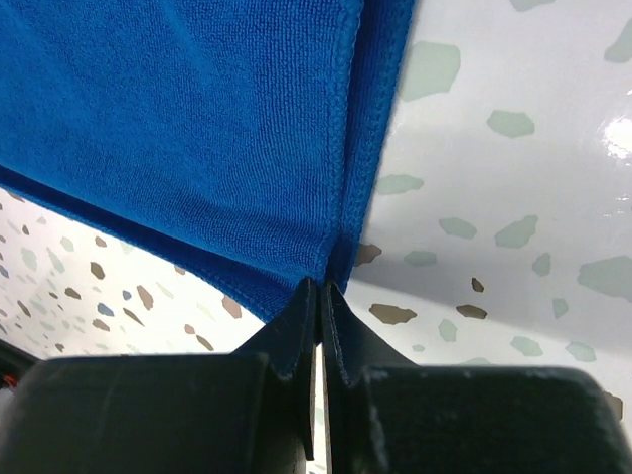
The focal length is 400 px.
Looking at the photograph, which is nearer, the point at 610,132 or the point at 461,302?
the point at 610,132

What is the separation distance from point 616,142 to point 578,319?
5.8 cm

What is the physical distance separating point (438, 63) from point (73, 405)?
10.7 cm

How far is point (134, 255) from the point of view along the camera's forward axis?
0.731 feet

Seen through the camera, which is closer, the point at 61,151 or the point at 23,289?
the point at 61,151

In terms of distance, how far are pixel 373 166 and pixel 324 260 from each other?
0.039 meters

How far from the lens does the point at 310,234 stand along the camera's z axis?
0.483ft

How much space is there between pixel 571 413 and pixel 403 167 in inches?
3.95

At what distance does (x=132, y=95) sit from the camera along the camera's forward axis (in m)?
0.157

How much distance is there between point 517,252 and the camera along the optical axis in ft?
0.398

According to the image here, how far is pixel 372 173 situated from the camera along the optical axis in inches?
5.03

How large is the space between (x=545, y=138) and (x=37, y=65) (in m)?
0.198

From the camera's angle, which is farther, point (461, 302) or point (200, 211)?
point (200, 211)

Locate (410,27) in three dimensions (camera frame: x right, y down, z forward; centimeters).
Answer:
(2.4, -5.4, 10.2)

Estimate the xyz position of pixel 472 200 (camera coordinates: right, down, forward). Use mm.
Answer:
(48, -11, 119)

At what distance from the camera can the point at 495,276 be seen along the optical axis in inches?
5.09

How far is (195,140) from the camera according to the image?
0.153 metres

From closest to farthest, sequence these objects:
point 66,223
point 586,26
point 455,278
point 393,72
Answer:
point 586,26 → point 393,72 → point 455,278 → point 66,223

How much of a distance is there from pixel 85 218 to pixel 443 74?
18.7 centimetres

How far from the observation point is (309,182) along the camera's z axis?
138mm

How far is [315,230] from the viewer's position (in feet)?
0.480

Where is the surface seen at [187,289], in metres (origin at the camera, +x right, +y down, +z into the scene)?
(-0.070, 0.029, 0.217)

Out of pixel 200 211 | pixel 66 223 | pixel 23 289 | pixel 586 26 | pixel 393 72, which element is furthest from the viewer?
pixel 23 289
